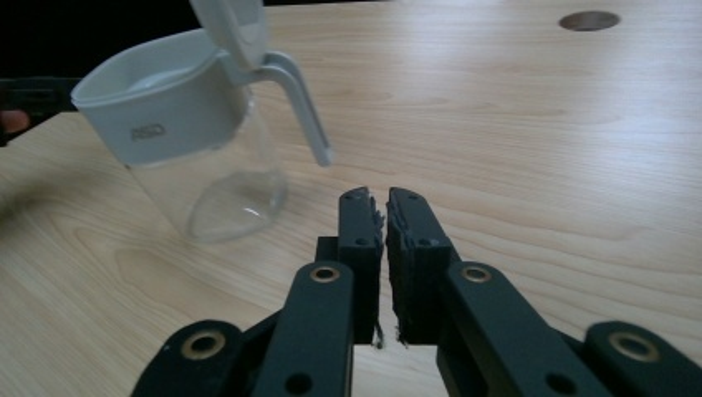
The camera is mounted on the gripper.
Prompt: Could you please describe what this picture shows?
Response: A black robotic gripper points across a light wood-grain tabletop, with a clear container that has a pale grey top, handle and raised lid tilted on the left.

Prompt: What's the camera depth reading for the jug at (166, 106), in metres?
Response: 0.162 m

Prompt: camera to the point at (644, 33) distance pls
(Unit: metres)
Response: 0.302 m

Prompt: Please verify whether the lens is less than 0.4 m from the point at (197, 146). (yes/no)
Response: Yes

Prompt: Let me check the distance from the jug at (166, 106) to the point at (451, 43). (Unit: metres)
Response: 0.301 m

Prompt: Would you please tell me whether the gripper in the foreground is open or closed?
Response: Nearly closed, with a narrow gap.

